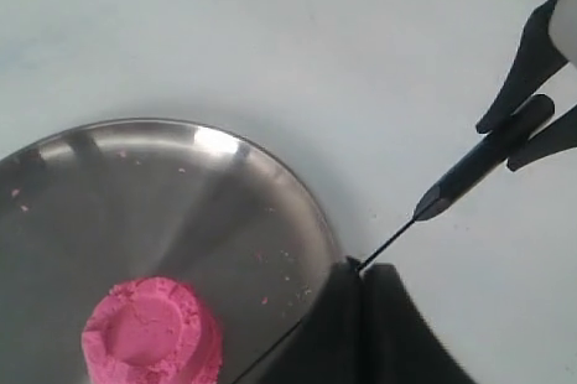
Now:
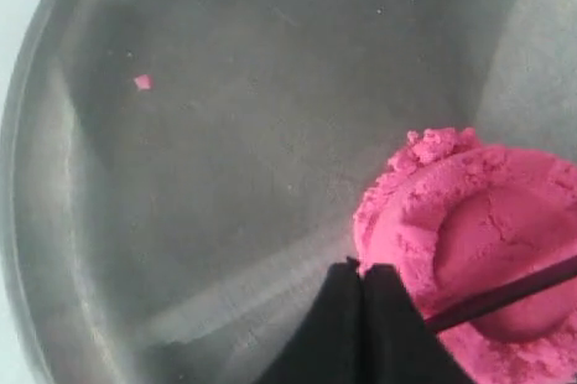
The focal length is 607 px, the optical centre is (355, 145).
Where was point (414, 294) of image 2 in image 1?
[96, 362]
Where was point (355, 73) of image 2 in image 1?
[77, 269]
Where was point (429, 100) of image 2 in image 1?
[120, 269]
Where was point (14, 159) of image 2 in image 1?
out of view
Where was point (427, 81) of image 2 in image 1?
[118, 259]
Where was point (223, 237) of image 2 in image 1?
[15, 373]
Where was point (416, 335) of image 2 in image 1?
on the gripper
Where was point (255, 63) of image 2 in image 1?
[20, 282]
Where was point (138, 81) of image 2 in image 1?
out of view
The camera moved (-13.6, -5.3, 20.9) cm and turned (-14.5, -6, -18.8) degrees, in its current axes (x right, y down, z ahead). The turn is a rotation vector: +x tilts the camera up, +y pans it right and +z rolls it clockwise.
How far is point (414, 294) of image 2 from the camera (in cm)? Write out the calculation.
Same point in image 1: (96, 362)
Lens distortion: small
Corrected for the turn = (96, 362) rotated by (14.5, 6, 18.8) degrees = (148, 121)
Shift in x = 148 - 414 = -266 px
Pixels from centre = 148 - 355 = -207 px
Depth = (focal length * move right - pixels from centre * move ahead) / shift = (607 * (-13.6) - (-207) * 20.9) / (-266) = (-8255.2 - (-4326.3)) / (-266) = -3928.9 / (-266) = 14.8 cm
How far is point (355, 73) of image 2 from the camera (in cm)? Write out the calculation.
Same point in image 1: (77, 269)
Lens distortion: small
Corrected for the turn = (77, 269) rotated by (14.5, 6, 18.8) degrees = (151, 33)
Shift in x = 151 - 355 = -204 px
Pixels from centre = 151 - 355 = -204 px
Depth = (focal length * move right - pixels from centre * move ahead) / shift = (607 * (-13.6) - (-204) * 20.9) / (-204) = (-8255.2 - (-4263.6)) / (-204) = -3991.6 / (-204) = 19.6 cm
